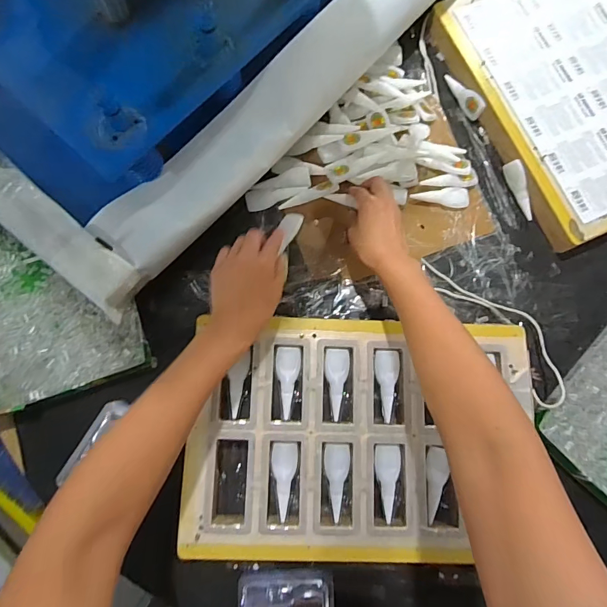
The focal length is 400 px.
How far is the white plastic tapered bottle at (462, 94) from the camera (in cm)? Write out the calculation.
Opposite edges: (446, 73), (476, 120)
Actual size: about 8.3 cm
Apparent size = sqrt((476 - 446)^2 + (120 - 73)^2) = 56 px
Depth = focal length * actual size / apparent size = 400 * 8.3 / 56 = 59.3 cm
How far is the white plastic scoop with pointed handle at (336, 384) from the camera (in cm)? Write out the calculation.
Opposite edges: (336, 348), (336, 422)
Actual size: about 9.1 cm
Apparent size = 422 - 348 = 74 px
Depth = focal length * actual size / apparent size = 400 * 9.1 / 74 = 49.2 cm
